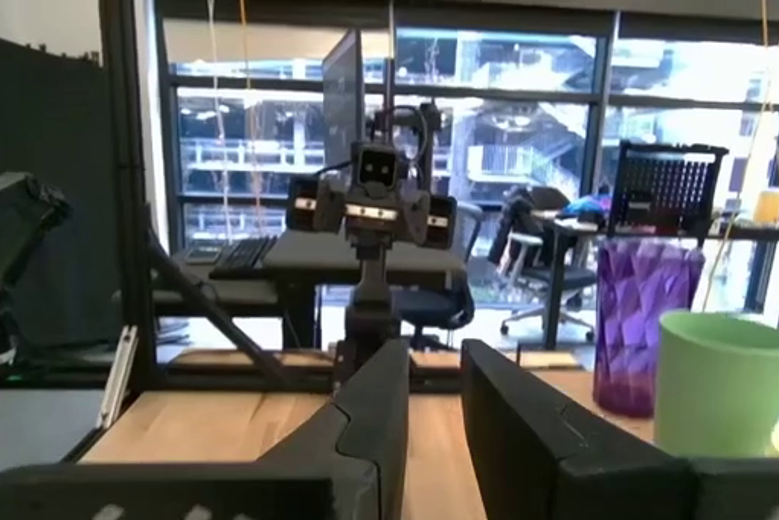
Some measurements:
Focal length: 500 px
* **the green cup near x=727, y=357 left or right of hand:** Right.
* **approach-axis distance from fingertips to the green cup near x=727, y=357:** 16.8 cm.
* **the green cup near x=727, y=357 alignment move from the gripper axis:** Right by 19.4 cm, down by 9.8 cm.
